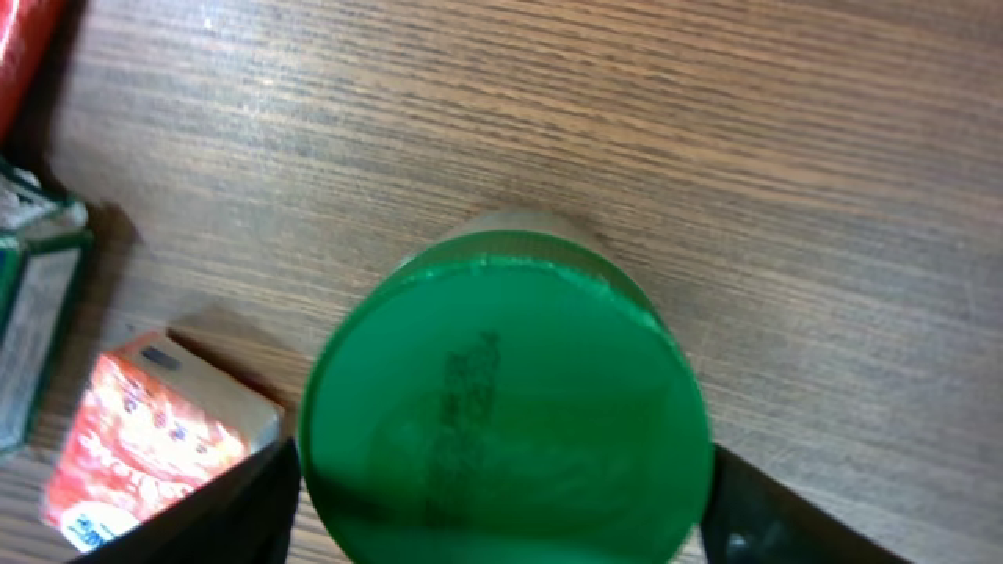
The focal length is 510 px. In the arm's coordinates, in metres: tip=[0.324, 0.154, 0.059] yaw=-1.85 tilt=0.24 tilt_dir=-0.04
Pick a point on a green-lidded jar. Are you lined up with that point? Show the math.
Green-lidded jar: at (506, 433)
Where the gripper would land: (495, 467)
Gap right in the picture: about 0.004 m
Gap up in the picture: about 0.017 m
Picture right, in the arm's axes = (cos(yaw), sin(yaw)) = (cos(-1.85), sin(-1.85)) = (-0.276, -0.961)
Picture up, in the arm's axes = (-sin(yaw), cos(yaw)) = (0.961, -0.276)
Move = gap right * picture right + gap up * picture up = 0.004 * (-0.276, -0.961) + 0.017 * (0.961, -0.276) = (0.015, -0.009) m
Target = tip + move = (0.324, 0.154) + (0.015, -0.009) = (0.339, 0.145) m
Length of the move = sqrt(0.015^2 + (-0.009)^2) = 0.017 m
Lined up (within 0.02 m)? 0.017 < 0.02, so yes
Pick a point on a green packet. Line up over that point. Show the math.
Green packet: at (43, 218)
Where the gripper would land: (495, 467)
Gap right in the picture: about -0.143 m
Gap up in the picture: about 0.041 m
Picture right, in the arm's axes = (cos(yaw), sin(yaw)) = (cos(-1.85), sin(-1.85)) = (-0.276, -0.961)
Picture up, in the arm's axes = (-sin(yaw), cos(yaw)) = (0.961, -0.276)
Move = gap right * picture right + gap up * picture up = -0.143 * (-0.276, -0.961) + 0.041 * (0.961, -0.276) = (0.079, 0.126) m
Target = tip + move = (0.324, 0.154) + (0.079, 0.126) = (0.403, 0.280) m
Length of the move = sqrt(0.079^2 + 0.126^2) = 0.149 m
Lined up to begin with (within 0.02 m)? 0.149 >= 0.02, so no
